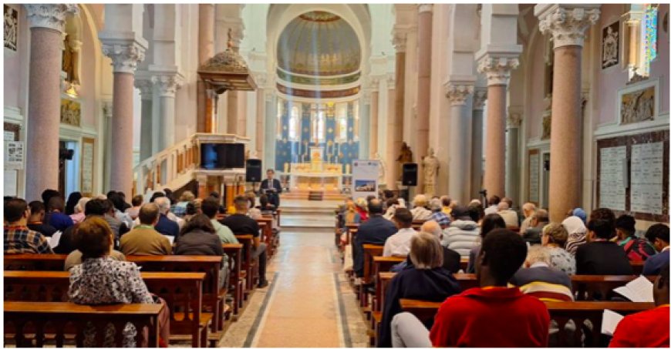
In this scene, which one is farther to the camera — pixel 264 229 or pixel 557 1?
pixel 264 229

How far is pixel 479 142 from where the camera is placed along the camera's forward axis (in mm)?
18281

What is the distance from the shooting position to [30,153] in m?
8.48

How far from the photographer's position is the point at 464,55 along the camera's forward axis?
1595cm

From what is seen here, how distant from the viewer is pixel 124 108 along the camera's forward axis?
38.1 ft

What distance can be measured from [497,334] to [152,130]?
15.0 meters

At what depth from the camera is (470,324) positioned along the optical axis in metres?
2.57

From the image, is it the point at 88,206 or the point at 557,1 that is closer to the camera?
the point at 88,206

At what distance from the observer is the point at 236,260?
694cm

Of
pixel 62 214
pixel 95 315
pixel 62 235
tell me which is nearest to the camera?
pixel 95 315

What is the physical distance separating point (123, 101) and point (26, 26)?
465cm

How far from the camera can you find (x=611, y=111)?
49.8 ft

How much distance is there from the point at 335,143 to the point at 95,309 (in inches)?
1384

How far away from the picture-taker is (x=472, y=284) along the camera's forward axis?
4.51m

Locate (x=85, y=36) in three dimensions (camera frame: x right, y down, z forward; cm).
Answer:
(-711, -394, 1853)

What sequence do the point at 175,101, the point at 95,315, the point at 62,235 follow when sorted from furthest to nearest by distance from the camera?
the point at 175,101 → the point at 62,235 → the point at 95,315

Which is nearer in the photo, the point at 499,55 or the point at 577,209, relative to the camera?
the point at 577,209

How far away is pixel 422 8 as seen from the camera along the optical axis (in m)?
19.3

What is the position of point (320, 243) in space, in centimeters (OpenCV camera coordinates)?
(-34, 157, 1490)

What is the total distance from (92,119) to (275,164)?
17.9 m

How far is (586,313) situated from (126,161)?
968 centimetres

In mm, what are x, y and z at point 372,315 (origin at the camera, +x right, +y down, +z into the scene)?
(331, 1249, 5754)

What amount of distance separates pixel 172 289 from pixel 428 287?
6.10 ft
